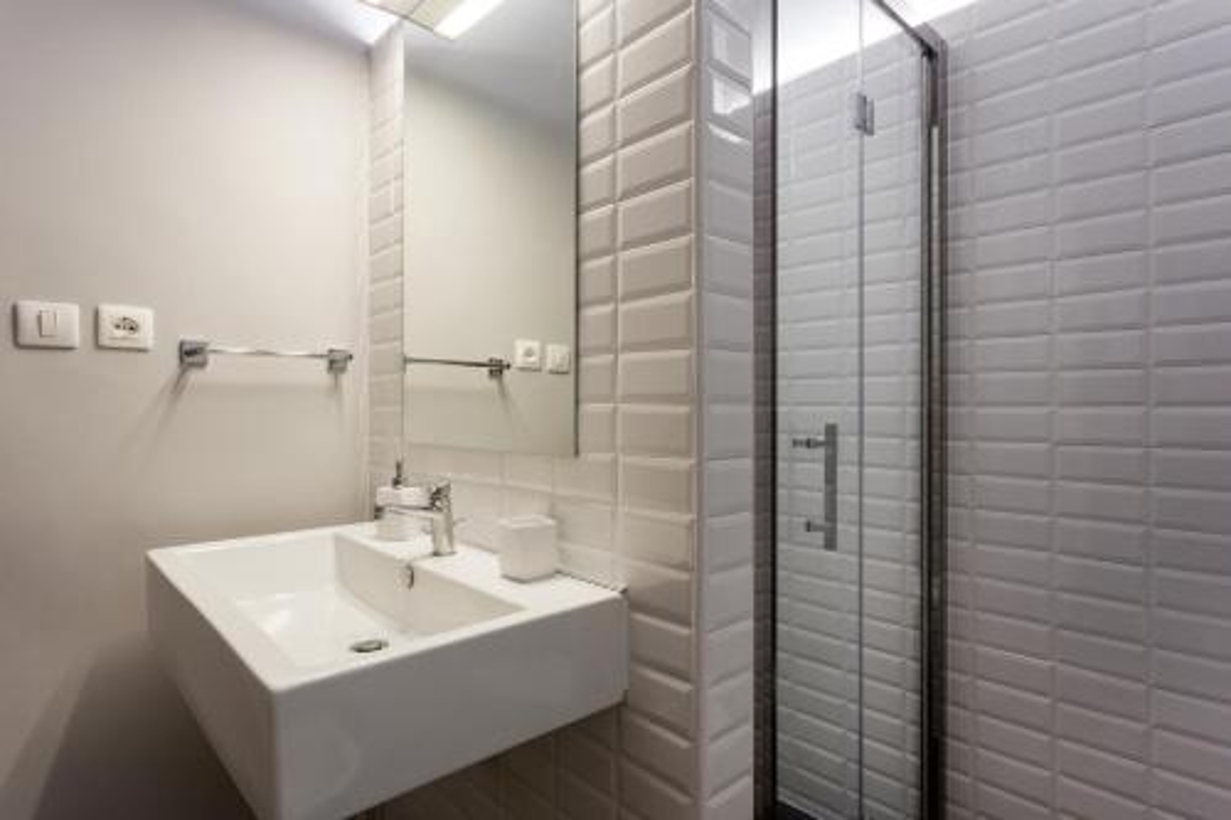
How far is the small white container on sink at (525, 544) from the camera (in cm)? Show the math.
Edges: (529, 514), (529, 582)
Actual size ≈ 11.3 cm
Size in the image = 582 - 514 = 68 px
Focal length ≈ 640 px
Depth = focal length × actual size / size in the image = 640 × 11.3 / 68 = 106.4 cm
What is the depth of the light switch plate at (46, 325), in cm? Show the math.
Edges: (13, 324), (80, 324)
Actual size ≈ 13.4 cm
Size in the image = 80 - 13 = 67 px
Depth = focal length × actual size / size in the image = 640 × 13.4 / 67 = 128.0 cm
